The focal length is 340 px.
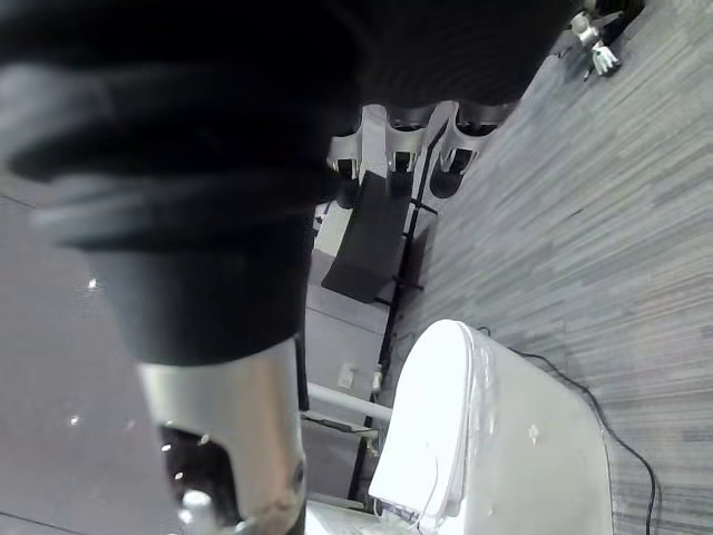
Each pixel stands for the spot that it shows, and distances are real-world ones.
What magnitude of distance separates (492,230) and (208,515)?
1.552m

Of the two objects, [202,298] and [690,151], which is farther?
[690,151]

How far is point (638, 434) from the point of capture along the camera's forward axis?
2.174 ft

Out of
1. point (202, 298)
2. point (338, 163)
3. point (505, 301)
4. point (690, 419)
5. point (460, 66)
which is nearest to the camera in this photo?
point (202, 298)

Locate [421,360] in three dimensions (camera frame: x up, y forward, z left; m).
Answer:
(-0.212, 0.887, -0.196)

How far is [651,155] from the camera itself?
82.8 cm

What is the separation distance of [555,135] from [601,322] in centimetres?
76.8

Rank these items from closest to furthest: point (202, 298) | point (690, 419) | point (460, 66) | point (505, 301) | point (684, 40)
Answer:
1. point (202, 298)
2. point (460, 66)
3. point (690, 419)
4. point (684, 40)
5. point (505, 301)

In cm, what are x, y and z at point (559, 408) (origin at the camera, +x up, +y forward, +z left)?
(-28.8, 75.3, -47.8)

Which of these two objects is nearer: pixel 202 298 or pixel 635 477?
pixel 202 298

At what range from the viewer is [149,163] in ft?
0.152

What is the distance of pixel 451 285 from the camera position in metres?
1.647

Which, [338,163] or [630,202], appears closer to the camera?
[338,163]

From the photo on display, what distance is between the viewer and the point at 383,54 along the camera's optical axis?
0.065 metres

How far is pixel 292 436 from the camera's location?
64mm

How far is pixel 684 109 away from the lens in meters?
0.774

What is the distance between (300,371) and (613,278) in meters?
1.010

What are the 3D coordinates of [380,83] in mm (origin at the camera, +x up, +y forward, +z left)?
(42, 72, -7)

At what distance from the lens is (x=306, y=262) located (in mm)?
62

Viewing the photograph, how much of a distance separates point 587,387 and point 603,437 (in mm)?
115

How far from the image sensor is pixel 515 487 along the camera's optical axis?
63.8 centimetres

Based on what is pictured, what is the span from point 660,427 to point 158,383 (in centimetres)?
89.7

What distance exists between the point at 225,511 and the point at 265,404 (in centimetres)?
2.3
